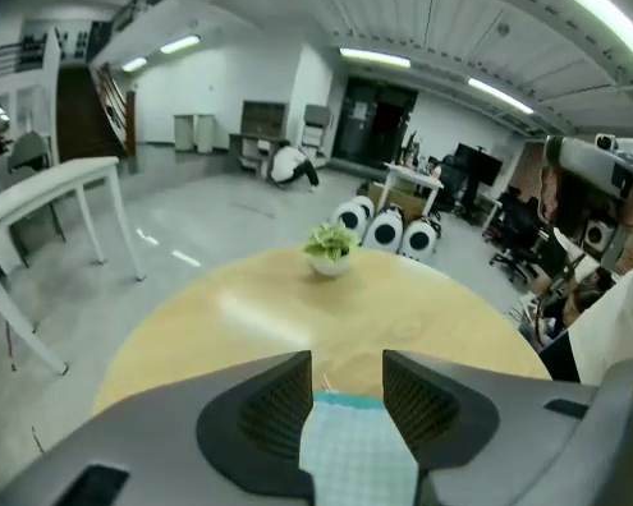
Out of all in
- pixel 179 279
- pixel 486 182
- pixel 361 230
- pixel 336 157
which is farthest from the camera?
pixel 336 157

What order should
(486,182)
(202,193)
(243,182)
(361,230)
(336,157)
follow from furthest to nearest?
1. (336,157)
2. (486,182)
3. (243,182)
4. (202,193)
5. (361,230)

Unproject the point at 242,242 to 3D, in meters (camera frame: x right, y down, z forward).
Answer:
(-0.658, -0.097, 1.703)

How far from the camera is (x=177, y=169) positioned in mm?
2627

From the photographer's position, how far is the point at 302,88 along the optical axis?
2919 millimetres

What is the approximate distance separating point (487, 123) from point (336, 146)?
433.8cm

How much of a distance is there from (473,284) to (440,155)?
4.266 meters

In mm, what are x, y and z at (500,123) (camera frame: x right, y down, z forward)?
(4734, -3598, 3212)

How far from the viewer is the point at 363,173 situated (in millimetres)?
5093

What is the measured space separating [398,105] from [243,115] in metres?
4.006

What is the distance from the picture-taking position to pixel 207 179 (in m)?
3.025

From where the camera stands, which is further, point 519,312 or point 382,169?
point 382,169

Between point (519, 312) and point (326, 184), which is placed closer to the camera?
point (519, 312)

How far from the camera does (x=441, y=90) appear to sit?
11.023ft

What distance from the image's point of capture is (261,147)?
2910 mm

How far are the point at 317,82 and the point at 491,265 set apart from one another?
14.951 feet

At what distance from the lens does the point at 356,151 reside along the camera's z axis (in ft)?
17.171

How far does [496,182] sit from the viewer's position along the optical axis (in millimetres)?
3804

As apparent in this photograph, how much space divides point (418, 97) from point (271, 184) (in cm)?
454.1

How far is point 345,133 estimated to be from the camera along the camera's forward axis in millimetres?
5097

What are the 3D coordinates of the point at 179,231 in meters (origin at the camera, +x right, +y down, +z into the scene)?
(-1.295, -0.201, 1.684)

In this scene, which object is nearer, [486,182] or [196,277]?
[196,277]

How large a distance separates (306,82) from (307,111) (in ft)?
2.324
